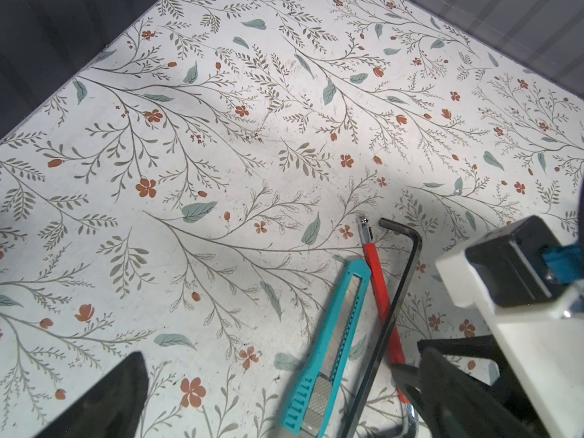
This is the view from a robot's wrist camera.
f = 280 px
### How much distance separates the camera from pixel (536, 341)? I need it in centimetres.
13.5 centimetres

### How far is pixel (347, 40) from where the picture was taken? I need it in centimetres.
38.2 centimetres

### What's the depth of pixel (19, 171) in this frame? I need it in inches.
9.0 inches

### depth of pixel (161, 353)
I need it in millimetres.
212 millimetres

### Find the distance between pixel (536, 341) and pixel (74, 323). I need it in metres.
0.287 metres

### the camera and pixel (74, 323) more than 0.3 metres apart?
No

